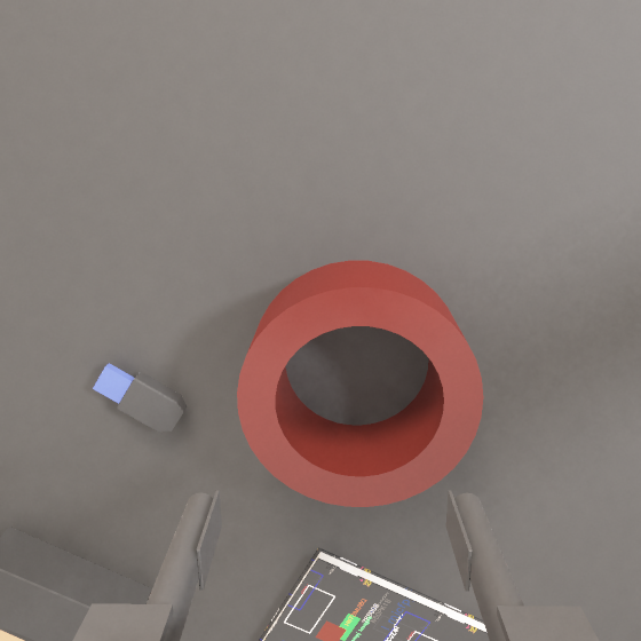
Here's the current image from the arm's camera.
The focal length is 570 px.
Input: Please report the distance between the lens and the plug at <142, 397>. Reply in plain English.
Output: From the viewpoint of this photo, the plug at <142, 397> is 0.302m away.
Input: How much distance separates the camera from the surface at <408, 402>? Reply in plain English.
Output: The camera is separated from the surface at <408, 402> by 0.308m.
Input: What's the camera's distance to the surface at <620, 308>? Reply in plain English.
Output: In this image, the depth of the surface at <620, 308> is roughly 0.286m.
Input: Give me the depth of the surface at <639, 132>. Reply in plain English.
Output: In this image, the depth of the surface at <639, 132> is roughly 0.258m.
Input: In terms of distance to the camera, which is greater: the surface at <110, 435> or the surface at <175, 10>? Reply in plain English.
Output: Seen from the camera, of the surface at <110, 435> and the surface at <175, 10> the further one is the surface at <110, 435>.
Input: Depth estimate for the surface at <40, 271>, please. Reply in plain English.
Output: Seen from the camera, the surface at <40, 271> lies at a depth of 0.291m.
Input: How far off is the surface at <255, 44> from whoever took this picture? Reply in plain English.
Output: From the viewpoint of this photo, the surface at <255, 44> is 0.252m away.
